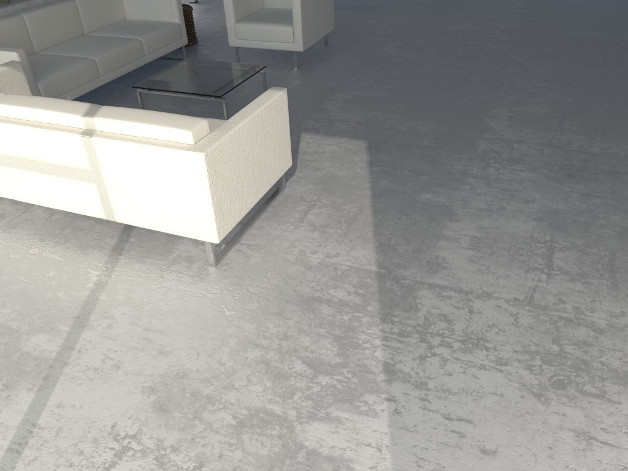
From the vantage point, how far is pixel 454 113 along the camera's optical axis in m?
3.89

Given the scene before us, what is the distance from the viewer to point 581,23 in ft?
18.9

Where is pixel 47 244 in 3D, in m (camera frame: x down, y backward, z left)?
(0.04, -2.72, 1.33)

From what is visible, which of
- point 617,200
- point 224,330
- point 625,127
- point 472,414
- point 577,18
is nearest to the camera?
point 472,414

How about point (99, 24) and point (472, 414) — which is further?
point (99, 24)

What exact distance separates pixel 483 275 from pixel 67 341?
175cm

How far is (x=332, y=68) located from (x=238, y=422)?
3.73 m

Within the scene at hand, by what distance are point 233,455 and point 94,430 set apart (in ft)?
1.59

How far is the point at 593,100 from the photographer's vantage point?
3.99 metres

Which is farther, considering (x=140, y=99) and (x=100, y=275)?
(x=140, y=99)

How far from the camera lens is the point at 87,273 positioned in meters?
2.51

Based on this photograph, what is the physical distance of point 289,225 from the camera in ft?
9.10

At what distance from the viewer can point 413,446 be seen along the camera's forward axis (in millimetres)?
1702

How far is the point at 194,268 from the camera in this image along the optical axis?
2.51 metres

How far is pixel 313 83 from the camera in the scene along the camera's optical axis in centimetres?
455

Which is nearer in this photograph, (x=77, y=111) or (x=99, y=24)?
(x=77, y=111)

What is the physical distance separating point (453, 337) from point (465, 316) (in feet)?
0.45

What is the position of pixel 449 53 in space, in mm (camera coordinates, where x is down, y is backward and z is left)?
(-1710, -5097, -1267)

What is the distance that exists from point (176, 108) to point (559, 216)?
2860 millimetres

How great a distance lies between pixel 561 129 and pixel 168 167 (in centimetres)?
265

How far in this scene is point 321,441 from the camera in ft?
5.67

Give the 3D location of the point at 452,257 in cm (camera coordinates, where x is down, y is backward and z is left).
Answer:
(10, -249, -64)

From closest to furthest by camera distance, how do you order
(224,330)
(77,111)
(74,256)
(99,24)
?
1. (224,330)
2. (77,111)
3. (74,256)
4. (99,24)
